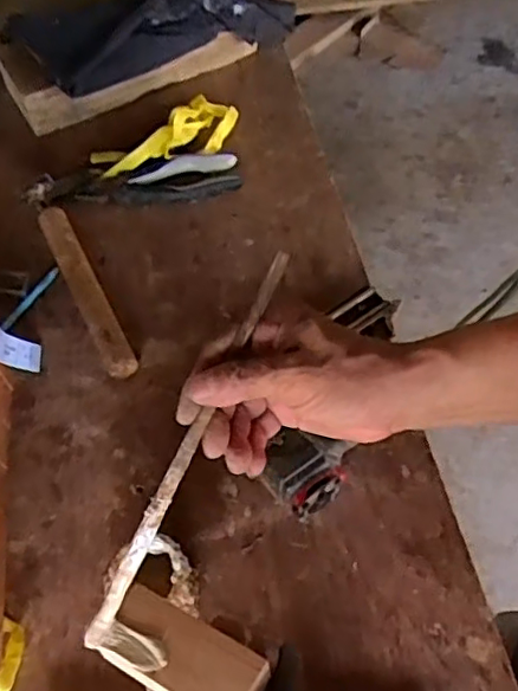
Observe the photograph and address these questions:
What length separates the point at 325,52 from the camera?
2.68m

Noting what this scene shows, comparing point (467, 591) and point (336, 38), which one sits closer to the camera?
point (467, 591)

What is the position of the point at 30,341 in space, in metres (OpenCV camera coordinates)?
(-0.244, -0.004, 0.732)

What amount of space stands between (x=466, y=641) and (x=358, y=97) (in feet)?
7.18

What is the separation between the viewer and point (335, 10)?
8.510ft

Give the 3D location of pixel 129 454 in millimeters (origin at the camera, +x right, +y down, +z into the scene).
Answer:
(-129, 109, 674)

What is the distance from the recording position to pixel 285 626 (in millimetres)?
587

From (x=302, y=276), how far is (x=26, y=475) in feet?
1.18

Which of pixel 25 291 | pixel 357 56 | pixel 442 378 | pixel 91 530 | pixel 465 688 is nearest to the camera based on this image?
pixel 442 378

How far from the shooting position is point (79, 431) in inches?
27.15

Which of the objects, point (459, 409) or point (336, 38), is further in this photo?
point (336, 38)

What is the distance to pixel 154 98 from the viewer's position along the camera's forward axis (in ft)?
3.12

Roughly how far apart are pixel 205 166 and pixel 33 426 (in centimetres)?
38.8

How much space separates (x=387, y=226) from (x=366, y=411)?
168.8cm

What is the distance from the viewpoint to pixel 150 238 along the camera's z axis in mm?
804

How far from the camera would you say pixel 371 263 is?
191.7 cm

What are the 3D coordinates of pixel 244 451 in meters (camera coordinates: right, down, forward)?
(-0.009, 0.065, 0.412)

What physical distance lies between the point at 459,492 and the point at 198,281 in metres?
0.97

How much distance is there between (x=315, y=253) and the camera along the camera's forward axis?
0.80 m

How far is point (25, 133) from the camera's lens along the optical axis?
92.5cm

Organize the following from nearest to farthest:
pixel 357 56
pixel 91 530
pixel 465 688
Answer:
pixel 465 688 < pixel 91 530 < pixel 357 56

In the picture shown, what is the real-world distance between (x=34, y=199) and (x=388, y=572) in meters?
0.59
